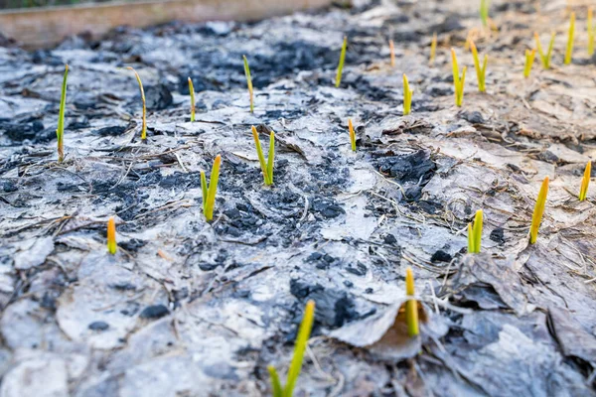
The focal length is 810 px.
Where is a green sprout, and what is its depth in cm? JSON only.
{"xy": [62, 118], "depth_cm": 60.6}
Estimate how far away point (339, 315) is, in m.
0.51
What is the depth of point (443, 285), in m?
0.54
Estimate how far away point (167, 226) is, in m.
0.58
